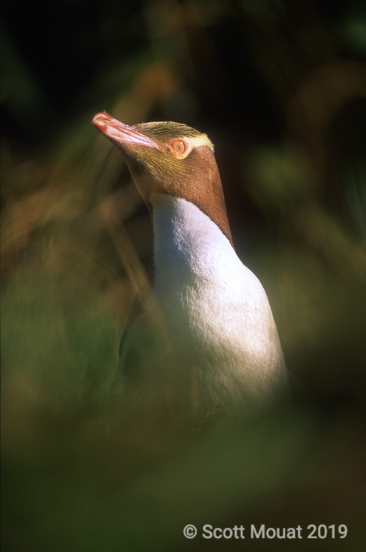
Not the pixel distance, the real one: how far is the yellow-eyed penguin seen at 193,287 from point 167,150 (millimetres)? Answer: Estimated: 149 mm.
Camera-to-yellow-eyed penguin seen at 193,287 range (millimetres)? Answer: Estimated at 714 mm.
what depth is point 8,172 at
Use millimetres. Answer: I'd estimate 688 mm.
What's the camera depth reading for point 242,76 (millimetres)? Answer: Maybe 647 mm.
